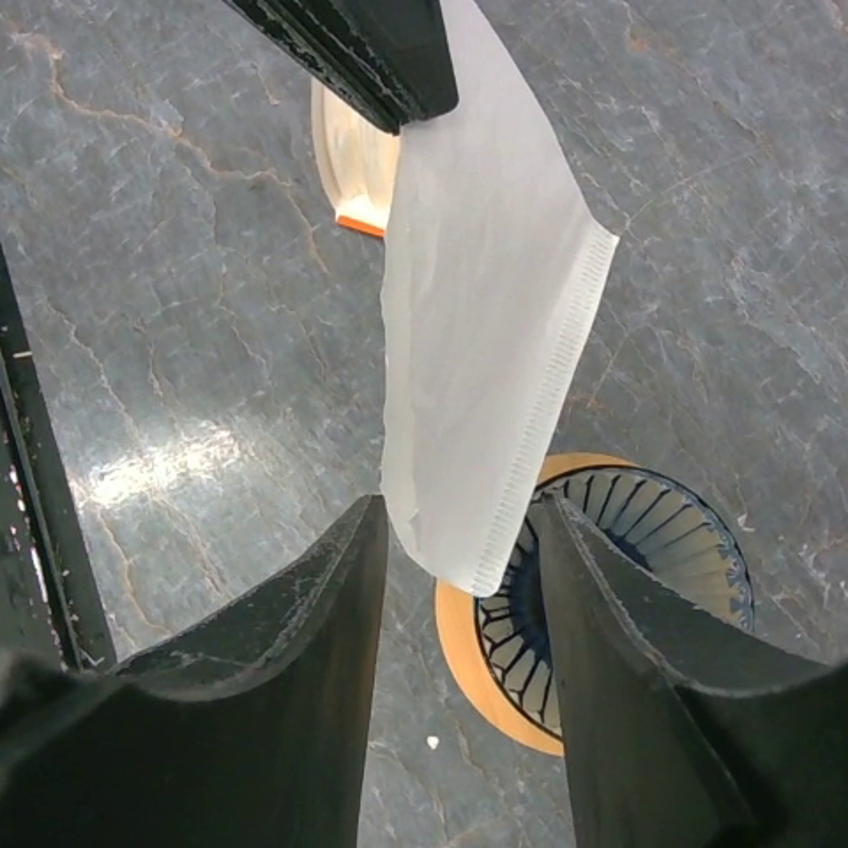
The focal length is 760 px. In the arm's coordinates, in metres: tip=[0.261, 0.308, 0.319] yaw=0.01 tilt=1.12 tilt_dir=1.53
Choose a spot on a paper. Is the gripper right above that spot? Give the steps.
Paper: at (499, 242)
Spot straight below the gripper: (453, 527)
Gap right in the image ≈ 0.009 m
Gap up in the image ≈ 0.058 m
Image right, in the arm's axes = (cos(yaw), sin(yaw)) = (cos(0.01), sin(0.01)) = (1.000, 0.010)
Image up, in the arm's axes = (-sin(yaw), cos(yaw)) = (-0.010, 1.000)
Move = gap right * image right + gap up * image up = 0.009 * (1.000, 0.010) + 0.058 * (-0.010, 1.000) = (0.008, 0.058) m
New position = tip + move = (0.261, 0.308) + (0.008, 0.058) = (0.269, 0.366) m
Length of the move = sqrt(0.008^2 + 0.058^2) = 0.059 m
Lined up (within 0.02 m)? 0.059 >= 0.02, so no
